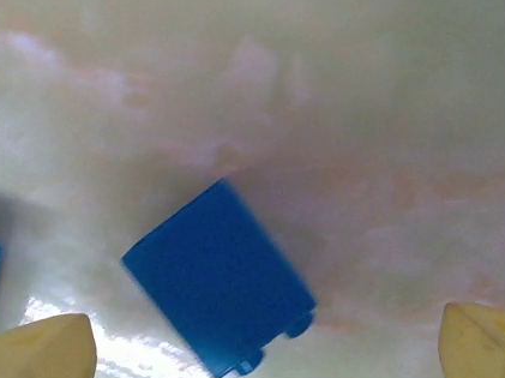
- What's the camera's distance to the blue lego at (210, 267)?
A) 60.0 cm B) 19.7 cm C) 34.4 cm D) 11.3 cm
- D
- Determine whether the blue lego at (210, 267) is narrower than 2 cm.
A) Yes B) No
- B
